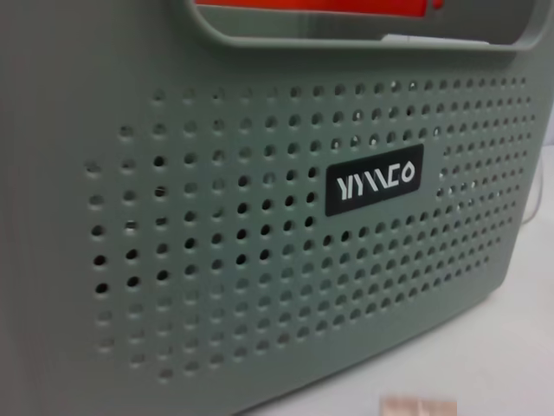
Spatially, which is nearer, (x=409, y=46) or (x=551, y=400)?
(x=409, y=46)

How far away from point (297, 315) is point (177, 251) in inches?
2.65

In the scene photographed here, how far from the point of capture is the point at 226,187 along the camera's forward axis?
0.602 feet

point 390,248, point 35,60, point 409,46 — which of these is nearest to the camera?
point 35,60

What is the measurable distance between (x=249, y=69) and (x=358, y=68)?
1.91 inches

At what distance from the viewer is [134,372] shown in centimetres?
19.1

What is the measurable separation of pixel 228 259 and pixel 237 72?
6.7 cm

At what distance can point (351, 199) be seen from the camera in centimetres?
21.9

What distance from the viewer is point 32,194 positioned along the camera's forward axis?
15.5cm

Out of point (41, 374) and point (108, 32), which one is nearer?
point (108, 32)

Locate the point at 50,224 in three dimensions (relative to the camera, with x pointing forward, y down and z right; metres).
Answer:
(0.159, 0.004, -0.066)

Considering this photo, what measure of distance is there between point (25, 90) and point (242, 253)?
0.299 feet

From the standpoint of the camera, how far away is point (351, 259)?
23.2 centimetres

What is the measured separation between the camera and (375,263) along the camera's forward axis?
24.3cm

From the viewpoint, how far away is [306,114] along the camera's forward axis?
7.59 inches

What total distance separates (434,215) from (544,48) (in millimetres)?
106

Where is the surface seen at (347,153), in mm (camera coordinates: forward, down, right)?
(210, -23, 30)

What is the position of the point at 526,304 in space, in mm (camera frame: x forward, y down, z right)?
(348, 61, 166)

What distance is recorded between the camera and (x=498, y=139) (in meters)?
0.277

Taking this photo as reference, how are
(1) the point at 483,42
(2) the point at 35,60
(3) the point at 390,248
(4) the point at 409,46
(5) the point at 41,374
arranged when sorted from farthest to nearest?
(1) the point at 483,42 → (3) the point at 390,248 → (4) the point at 409,46 → (5) the point at 41,374 → (2) the point at 35,60

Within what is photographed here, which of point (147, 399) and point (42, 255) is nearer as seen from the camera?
point (42, 255)

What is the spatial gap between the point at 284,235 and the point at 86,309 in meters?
0.076

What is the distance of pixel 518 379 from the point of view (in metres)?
0.272
